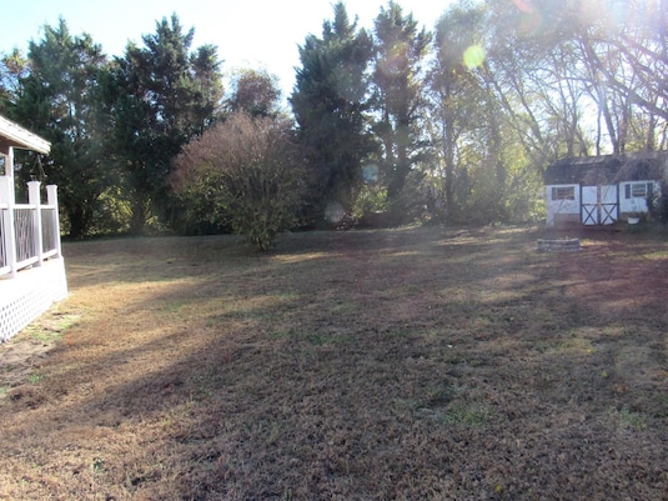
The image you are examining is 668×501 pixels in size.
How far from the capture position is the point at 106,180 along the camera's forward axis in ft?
75.4

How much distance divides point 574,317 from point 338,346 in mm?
2849

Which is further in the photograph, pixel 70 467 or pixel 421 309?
pixel 421 309

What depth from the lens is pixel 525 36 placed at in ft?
45.9

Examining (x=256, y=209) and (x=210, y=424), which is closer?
(x=210, y=424)

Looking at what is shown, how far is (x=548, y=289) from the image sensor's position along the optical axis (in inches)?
297

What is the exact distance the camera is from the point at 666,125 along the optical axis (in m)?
19.9

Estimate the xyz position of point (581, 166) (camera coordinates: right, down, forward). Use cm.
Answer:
(1119, -381, 2249)

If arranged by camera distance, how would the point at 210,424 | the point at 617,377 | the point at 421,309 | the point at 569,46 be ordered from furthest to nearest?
the point at 569,46 > the point at 421,309 > the point at 617,377 > the point at 210,424

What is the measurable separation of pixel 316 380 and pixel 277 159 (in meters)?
10.9

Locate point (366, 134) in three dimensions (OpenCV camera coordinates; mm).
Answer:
(1467, -5316, 22326)

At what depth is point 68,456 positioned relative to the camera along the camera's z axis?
9.24 feet

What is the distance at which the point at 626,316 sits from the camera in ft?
18.7

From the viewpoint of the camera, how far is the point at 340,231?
72.5 feet

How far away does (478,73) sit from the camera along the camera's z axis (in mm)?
21863

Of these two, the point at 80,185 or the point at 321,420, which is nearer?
the point at 321,420

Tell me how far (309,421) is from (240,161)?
37.9ft

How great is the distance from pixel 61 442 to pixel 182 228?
21.1 metres

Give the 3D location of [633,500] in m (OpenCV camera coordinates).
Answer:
(1.39, 1.16, 2.33)

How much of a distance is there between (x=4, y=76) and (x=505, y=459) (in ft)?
100

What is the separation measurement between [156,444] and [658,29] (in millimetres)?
14561

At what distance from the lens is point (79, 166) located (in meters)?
22.3

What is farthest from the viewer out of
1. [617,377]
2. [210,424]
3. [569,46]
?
[569,46]
